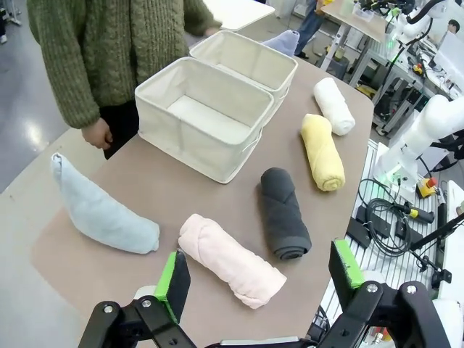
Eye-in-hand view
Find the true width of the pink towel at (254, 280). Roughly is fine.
Roughly 7 cm.
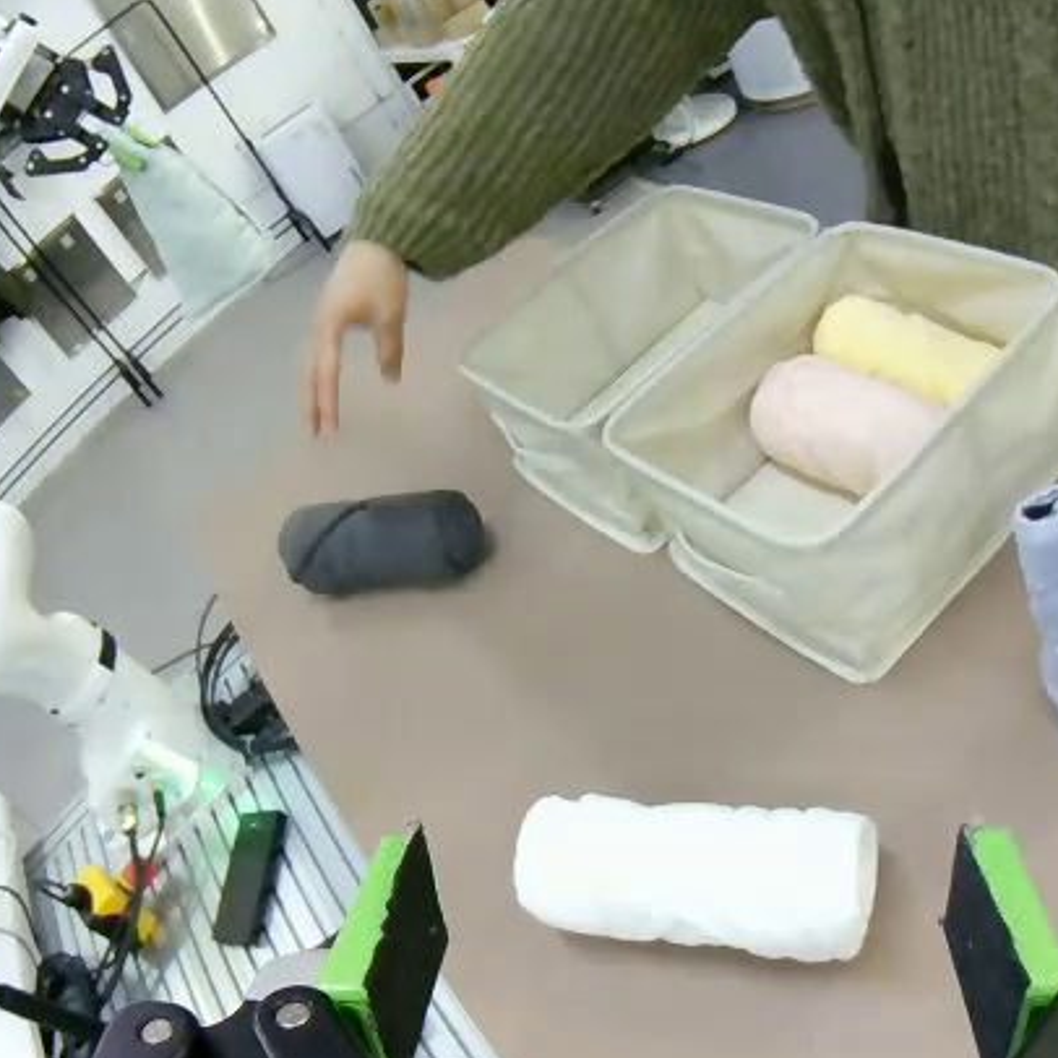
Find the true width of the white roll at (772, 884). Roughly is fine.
Roughly 8 cm.
